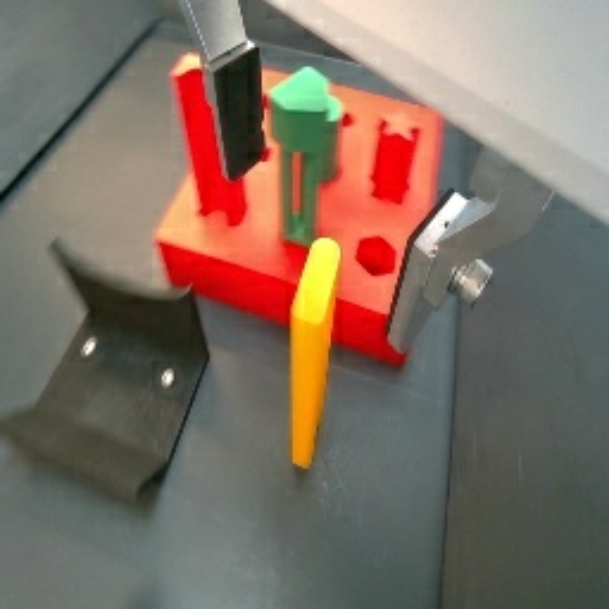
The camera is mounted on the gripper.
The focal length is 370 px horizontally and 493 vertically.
camera-nearest of pixel (465, 455) and pixel (493, 29) ... Pixel (493, 29).
camera-nearest of pixel (564, 500) and pixel (220, 177) ... Pixel (564, 500).
camera-nearest of pixel (312, 365) and pixel (148, 227) ... Pixel (312, 365).
